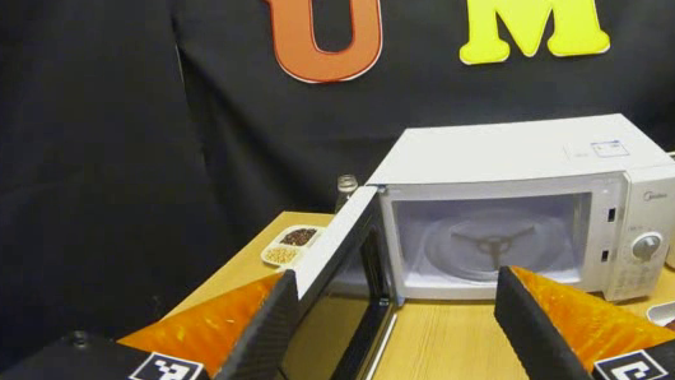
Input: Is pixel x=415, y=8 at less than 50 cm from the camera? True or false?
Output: false
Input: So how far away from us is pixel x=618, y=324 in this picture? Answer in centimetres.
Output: ~9.5 cm
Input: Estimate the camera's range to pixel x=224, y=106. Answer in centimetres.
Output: ~99.3 cm
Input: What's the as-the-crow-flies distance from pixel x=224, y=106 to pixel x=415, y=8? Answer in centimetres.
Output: ~54.5 cm
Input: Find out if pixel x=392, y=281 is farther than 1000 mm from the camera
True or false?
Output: false
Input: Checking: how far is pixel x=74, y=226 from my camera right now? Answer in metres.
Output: ~0.852 m
